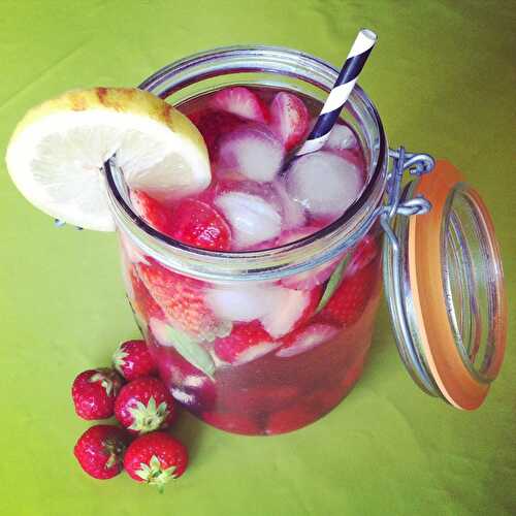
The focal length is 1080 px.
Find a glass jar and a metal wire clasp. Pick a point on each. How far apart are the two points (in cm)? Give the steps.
Glass jar: pixel (269, 285), depth ≈ 38.1 cm
Metal wire clasp: pixel (396, 256), depth ≈ 39.7 cm
Offset across the image ≈ 4.8 cm
Depth offset = 39.7 - 38.1 = 1.6 cm
Straight-line distance = sqrt(offset across the image^2 + depth offset^2) = sqrt(4.8^2 + 1.6^2) = 5.1 cm
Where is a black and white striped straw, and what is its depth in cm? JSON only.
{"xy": [340, 92], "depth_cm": 38.2}
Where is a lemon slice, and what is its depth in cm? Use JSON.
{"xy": [93, 139], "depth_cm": 36.9}
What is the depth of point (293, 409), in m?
0.452
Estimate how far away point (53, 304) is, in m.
0.512
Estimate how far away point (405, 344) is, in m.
0.401
